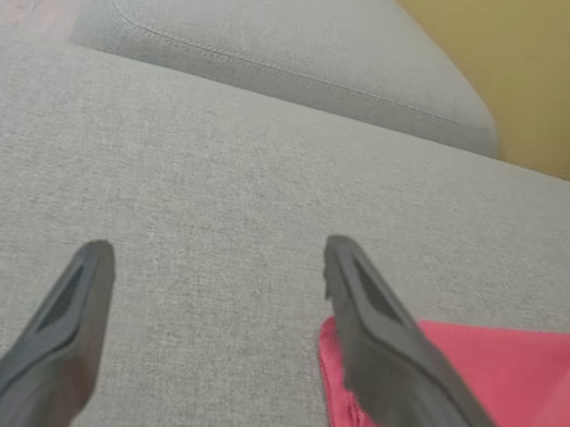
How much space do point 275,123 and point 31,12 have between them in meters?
1.11

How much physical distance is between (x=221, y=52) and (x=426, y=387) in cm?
55.4

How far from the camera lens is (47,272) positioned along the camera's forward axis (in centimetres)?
20.9

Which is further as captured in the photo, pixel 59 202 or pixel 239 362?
pixel 59 202

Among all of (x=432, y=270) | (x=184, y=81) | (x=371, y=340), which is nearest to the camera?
(x=371, y=340)

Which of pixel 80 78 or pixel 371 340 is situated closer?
pixel 371 340

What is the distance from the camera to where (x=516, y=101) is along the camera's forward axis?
0.80 m

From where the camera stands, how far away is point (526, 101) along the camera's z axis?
777 mm

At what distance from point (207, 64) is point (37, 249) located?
40.5 centimetres

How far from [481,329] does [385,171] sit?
0.482 ft

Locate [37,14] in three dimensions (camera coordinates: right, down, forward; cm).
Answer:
(-60.2, -48.7, 122.3)

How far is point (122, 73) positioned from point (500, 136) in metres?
0.60

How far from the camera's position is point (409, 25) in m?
0.90

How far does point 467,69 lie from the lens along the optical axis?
907 mm

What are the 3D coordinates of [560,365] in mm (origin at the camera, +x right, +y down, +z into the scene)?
(132, 74, 273)

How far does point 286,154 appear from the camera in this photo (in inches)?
14.16

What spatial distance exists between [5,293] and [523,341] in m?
0.24

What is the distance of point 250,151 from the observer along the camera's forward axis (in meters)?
0.34

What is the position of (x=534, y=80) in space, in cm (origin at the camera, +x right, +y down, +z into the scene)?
(34.1, -18.5, 77.6)

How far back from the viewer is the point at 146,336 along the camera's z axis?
0.677ft

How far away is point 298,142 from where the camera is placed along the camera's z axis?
383 millimetres

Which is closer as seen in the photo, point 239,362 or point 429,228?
point 239,362

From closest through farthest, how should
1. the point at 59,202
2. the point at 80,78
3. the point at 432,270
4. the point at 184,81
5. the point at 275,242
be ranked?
the point at 59,202 < the point at 275,242 < the point at 432,270 < the point at 80,78 < the point at 184,81
